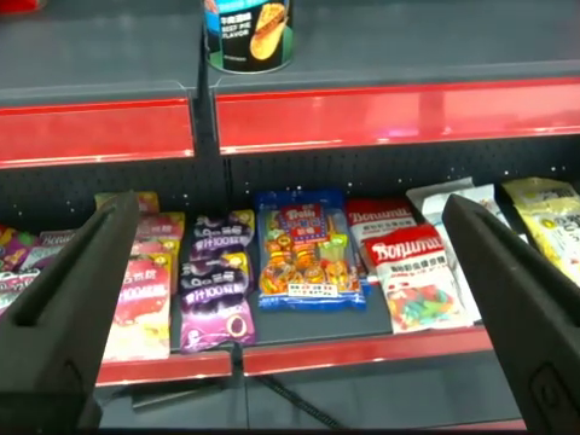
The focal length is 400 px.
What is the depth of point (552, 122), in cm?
28.8
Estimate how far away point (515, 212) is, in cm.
72.5
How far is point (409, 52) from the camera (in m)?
0.296
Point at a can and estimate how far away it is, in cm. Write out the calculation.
Position in the image: (249, 24)
Endpoints: (204, 36), (291, 36)
Size in the image = 291 - 204 = 87 px
Real size ~ 6.0 cm
Distance = focal length * real size / size in the image = 400 * 6.0 / 87 = 27.6 cm
